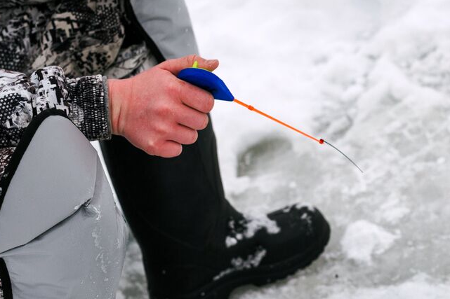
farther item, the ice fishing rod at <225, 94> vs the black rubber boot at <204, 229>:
the black rubber boot
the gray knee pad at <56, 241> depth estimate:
4 feet
